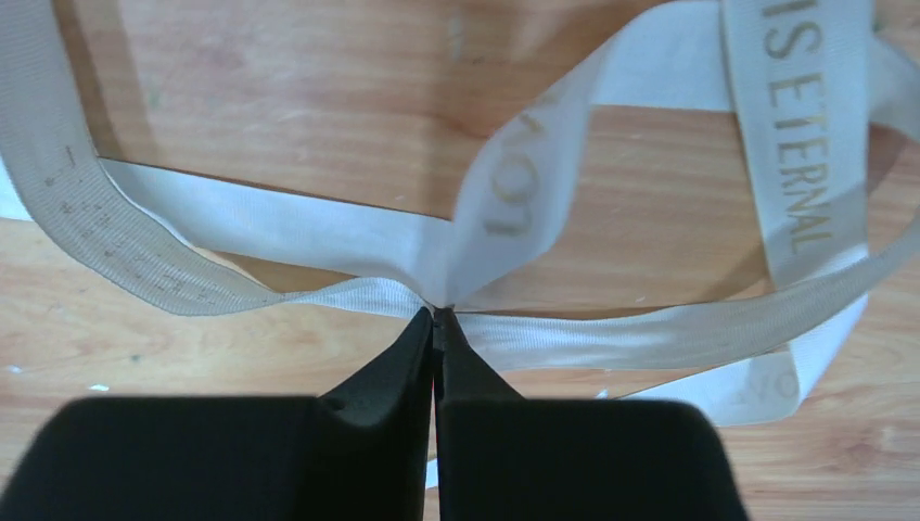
gap between jaw tips and the cream ribbon located at <271, 223>? Tell me briefly.

approx 2.3 inches

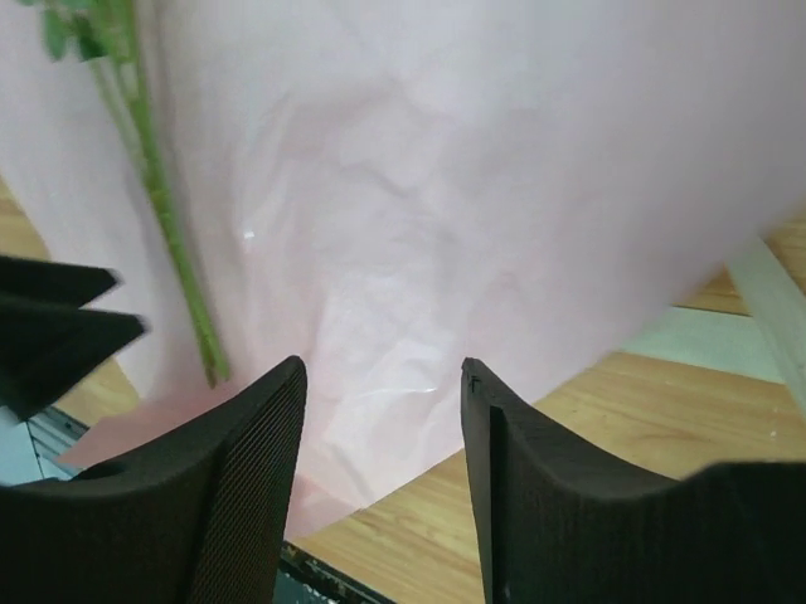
gap between jaw tips and the ribbon located at <802, 346>? Tell me briefly.

approx 6.0 inches

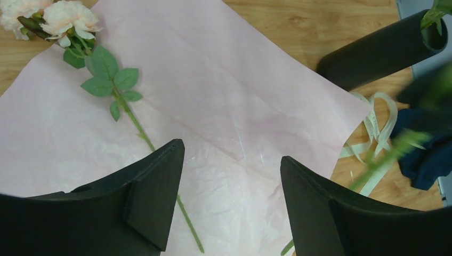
gap between jaw tips and the black vase located at <384, 48>? Tell me briefly.

approx 15.3 inches

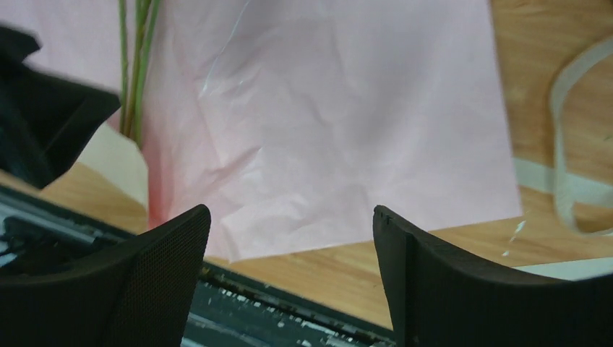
gap between jaw tips and the black base rail located at <275, 315>? Tell me briefly.

approx 12.5 inches

